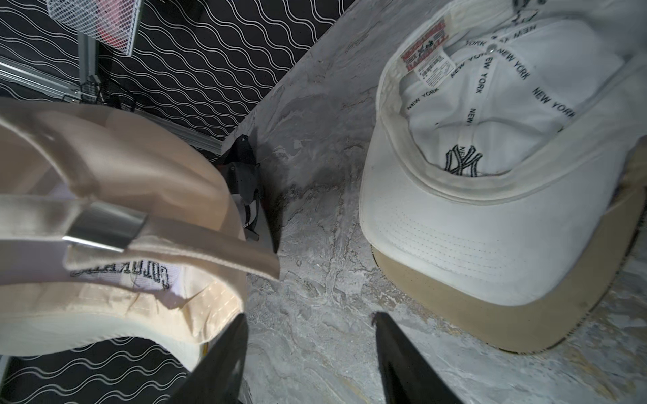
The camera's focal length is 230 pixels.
end effector advance needed to reach the tan brim located at <526, 329>:
62 mm
wrist-cam vertical offset from the tool axis to the tan brim located at <526, 329>:
88 mm down
the tan brim located at <526, 329> lateral offset from the jaws:
177 mm to the right
